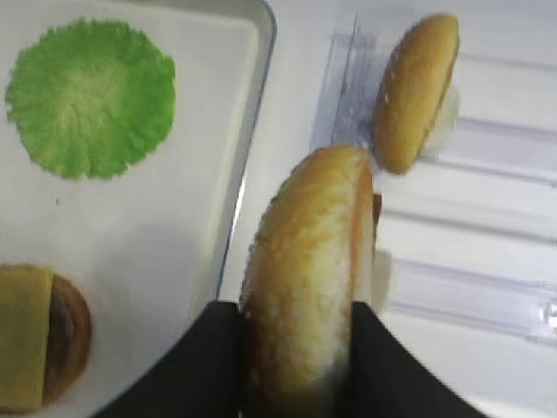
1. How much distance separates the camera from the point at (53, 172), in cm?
39.7
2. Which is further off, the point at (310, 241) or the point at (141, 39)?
point at (141, 39)
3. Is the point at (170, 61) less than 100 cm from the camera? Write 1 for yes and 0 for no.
1
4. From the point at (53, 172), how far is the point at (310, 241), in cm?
33.3
